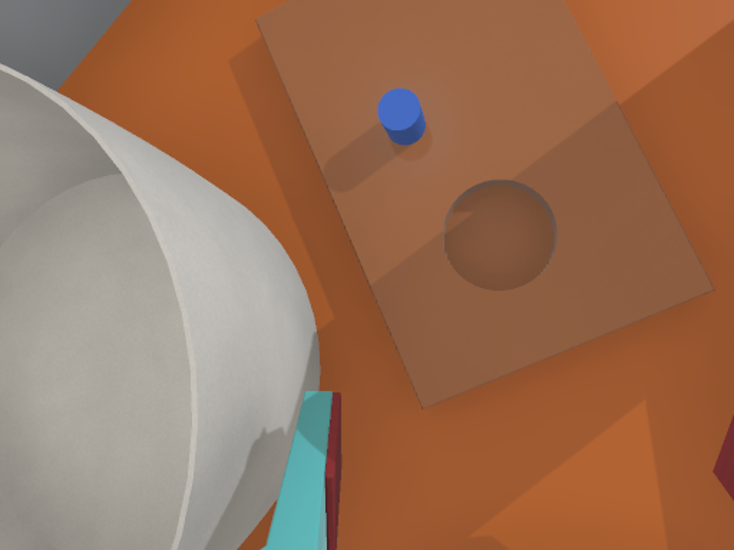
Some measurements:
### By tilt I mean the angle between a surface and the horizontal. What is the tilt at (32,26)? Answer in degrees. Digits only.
90

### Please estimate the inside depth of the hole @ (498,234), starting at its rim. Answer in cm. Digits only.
0.8

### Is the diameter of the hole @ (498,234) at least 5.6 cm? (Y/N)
N.

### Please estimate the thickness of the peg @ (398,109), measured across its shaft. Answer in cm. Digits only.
1.2

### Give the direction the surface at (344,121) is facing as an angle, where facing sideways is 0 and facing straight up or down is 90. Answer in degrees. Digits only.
90

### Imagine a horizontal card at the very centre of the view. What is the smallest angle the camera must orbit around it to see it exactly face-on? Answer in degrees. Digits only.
12

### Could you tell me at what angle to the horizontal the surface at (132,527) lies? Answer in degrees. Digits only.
0

